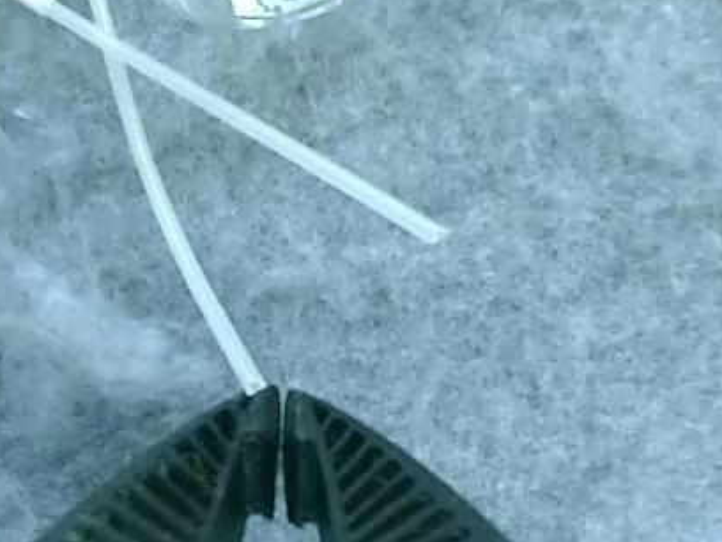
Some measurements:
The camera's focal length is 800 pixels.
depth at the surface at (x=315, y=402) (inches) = 5
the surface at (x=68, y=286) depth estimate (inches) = 6
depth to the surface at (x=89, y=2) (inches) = 6
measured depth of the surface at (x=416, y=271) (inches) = 6
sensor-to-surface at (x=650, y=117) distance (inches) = 6
